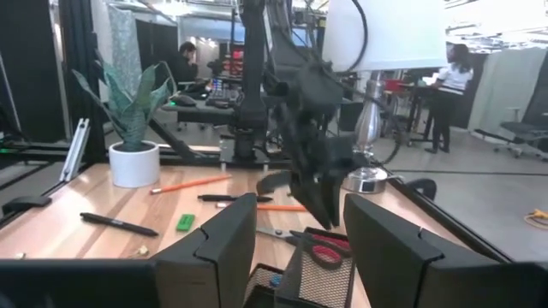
Out of pixel x=304, y=127 and pixel x=49, y=32, closest to the camera is pixel x=304, y=127.
Pixel x=523, y=235 sits 2162 millimetres from the camera.
Between pixel x=19, y=44 and pixel x=287, y=85, the one lying at greater depth is pixel x=19, y=44.
Seen from the camera, pixel x=153, y=151 lies at a depth of 578 millimetres.
Pixel x=259, y=77 appears at a camera distance of 644 millimetres.
Between pixel x=259, y=77 and pixel x=153, y=151, the distance is 284 millimetres.
